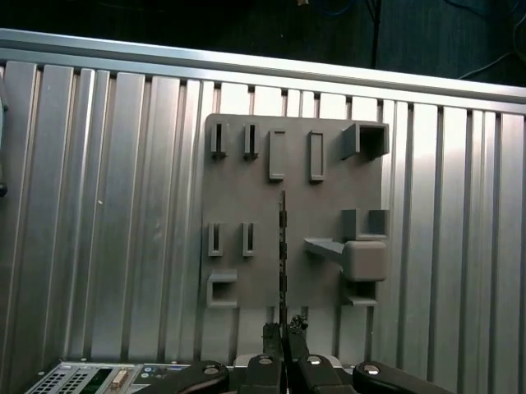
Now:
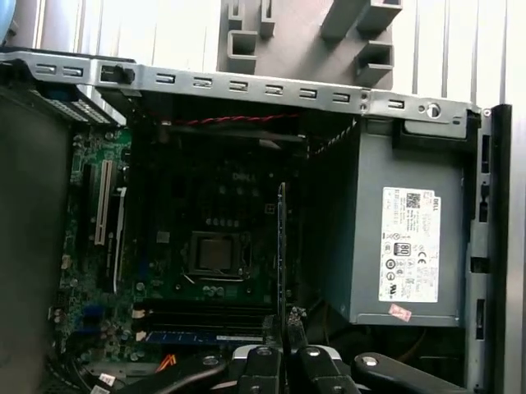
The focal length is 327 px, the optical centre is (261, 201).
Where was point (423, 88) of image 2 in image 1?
[411, 293]
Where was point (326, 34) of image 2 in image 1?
[311, 251]
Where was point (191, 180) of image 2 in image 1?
out of view
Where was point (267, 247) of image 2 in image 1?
out of view
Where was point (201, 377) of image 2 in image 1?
on the gripper
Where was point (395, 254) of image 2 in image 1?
out of view
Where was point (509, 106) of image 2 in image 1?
out of view
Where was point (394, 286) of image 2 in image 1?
out of view
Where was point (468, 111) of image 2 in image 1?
out of view
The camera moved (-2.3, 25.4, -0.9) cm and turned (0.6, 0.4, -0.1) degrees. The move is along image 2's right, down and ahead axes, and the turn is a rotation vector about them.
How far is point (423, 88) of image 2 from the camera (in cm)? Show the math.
Match in image 1: (411, 293)
Lens distortion: small
With the camera's turn undone = (411, 293) rotated by (-0.6, -0.4, 0.1) degrees = (409, 297)
Parallax in y = 297 - 88 = 209 px
Pixels from centre = 297 - 201 = 96 px
Depth = (focal length * move down - pixels from centre * move ahead) / parallax = (327 * 25.4 - 96 * (-0.9)) / 209 = (8305.8 - (-86.4)) / 209 = 8392.2 / 209 = 40.2 cm
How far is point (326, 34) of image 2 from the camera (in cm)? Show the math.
Match in image 1: (311, 251)
Lens distortion: small
With the camera's turn undone = (311, 251) rotated by (-0.6, -0.4, 0.1) degrees = (309, 255)
Parallax in y = 255 - 34 = 221 px
Pixels from centre = 255 - 201 = 54 px
Depth = (focal length * move down - pixels from centre * move ahead) / parallax = (327 * 25.4 - 54 * (-0.9)) / 221 = (8305.8 - (-48.6)) / 221 = 8354.4 / 221 = 37.8 cm
